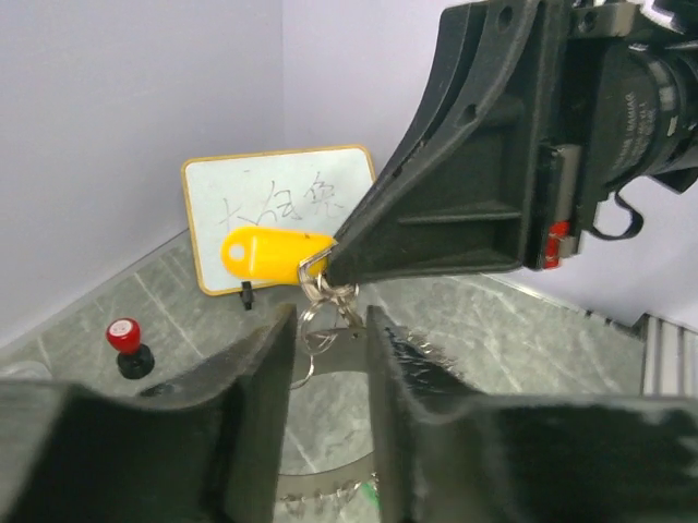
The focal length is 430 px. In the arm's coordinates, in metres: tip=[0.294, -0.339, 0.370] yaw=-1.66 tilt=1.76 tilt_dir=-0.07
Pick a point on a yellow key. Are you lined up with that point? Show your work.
Yellow key: at (255, 253)
Going straight down, the gripper lands: below the picture
Gap right in the picture ~ -0.037 m
Gap up in the picture ~ 0.024 m
Picture right, in the arm's axes = (cos(yaw), sin(yaw)) = (cos(-1.66), sin(-1.66)) = (-0.089, -0.996)
Picture up, in the arm's axes = (-sin(yaw), cos(yaw)) = (0.996, -0.089)
Move = gap right * picture right + gap up * picture up = -0.037 * (-0.089, -0.996) + 0.024 * (0.996, -0.089) = (0.027, 0.035) m
Target = tip + move = (0.294, -0.339) + (0.027, 0.035) = (0.321, -0.304) m
Length of the move = sqrt(0.027**2 + 0.035**2) = 0.044 m
Lined up (within 0.02 m)? 0.044 >= 0.02, so no
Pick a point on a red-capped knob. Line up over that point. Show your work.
Red-capped knob: at (124, 331)
Going straight down, the gripper lands: below the picture
Gap right in the picture ~ -0.244 m
Gap up in the picture ~ 0.214 m
Picture right, in the arm's axes = (cos(yaw), sin(yaw)) = (cos(-1.66), sin(-1.66)) = (-0.089, -0.996)
Picture up, in the arm's axes = (-sin(yaw), cos(yaw)) = (0.996, -0.089)
Move = gap right * picture right + gap up * picture up = -0.244 * (-0.089, -0.996) + 0.214 * (0.996, -0.089) = (0.235, 0.224) m
Target = tip + move = (0.294, -0.339) + (0.235, 0.224) = (0.529, -0.115) m
Length of the move = sqrt(0.235**2 + 0.224**2) = 0.325 m
Lined up already (within 0.02 m)? 0.325 >= 0.02, so no
